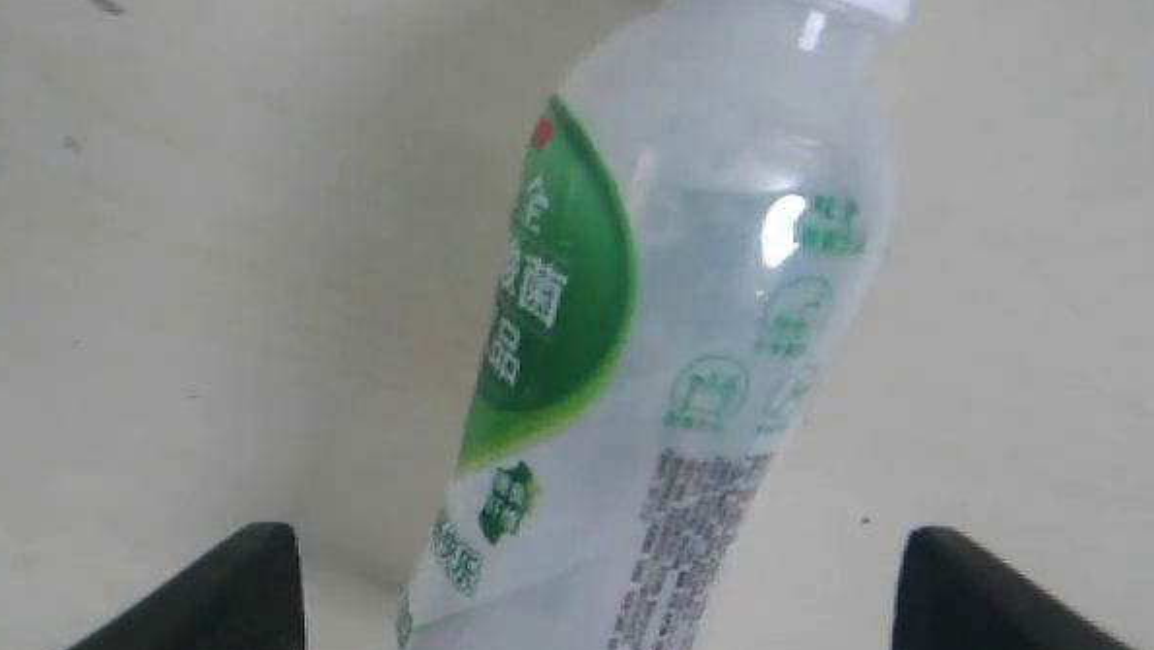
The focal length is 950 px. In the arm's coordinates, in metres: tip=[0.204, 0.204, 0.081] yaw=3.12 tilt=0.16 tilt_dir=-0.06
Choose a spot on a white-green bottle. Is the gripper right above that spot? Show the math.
White-green bottle: at (699, 387)
Going straight down, the gripper lands at: (636, 469)
Error right in the image ≈ 0.010 m
Error up in the image ≈ 0.015 m
Image right, in the arm's axes = (cos(yaw), sin(yaw)) = (cos(3.12), sin(3.12)) = (-1.000, 0.022)
Image up, in the arm's axes = (-sin(yaw), cos(yaw)) = (-0.022, -1.000)
Move = error right * image right + error up * image up = 0.010 * (-1.000, 0.022) + 0.015 * (-0.022, -1.000) = (-0.010, -0.015) m
Target = tip + move = (0.204, 0.204) + (-0.010, -0.015) = (0.194, 0.189) m
Length of the move = sqrt((-0.010)^2 + (-0.015)^2) = 0.018 m
Lined up (within 0.02 m)? 0.018 < 0.02, so yes
